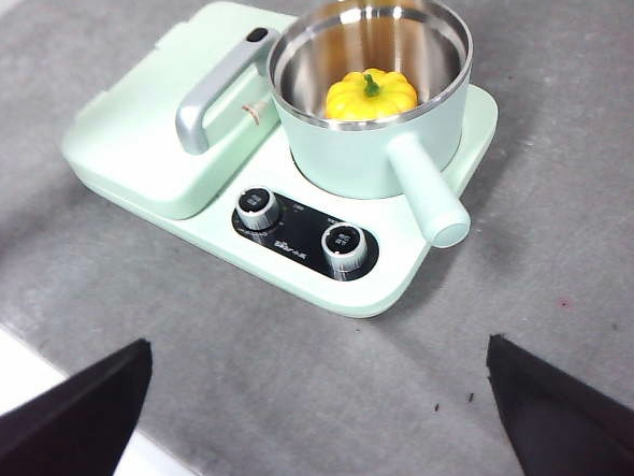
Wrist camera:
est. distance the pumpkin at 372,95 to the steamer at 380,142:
5.3 cm
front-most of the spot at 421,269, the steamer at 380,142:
the steamer at 380,142
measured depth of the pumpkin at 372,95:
37.7 cm
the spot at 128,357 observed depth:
11.0 cm
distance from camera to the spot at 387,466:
33.9 cm
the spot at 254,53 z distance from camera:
42.4 cm
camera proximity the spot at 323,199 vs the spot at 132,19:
the spot at 323,199
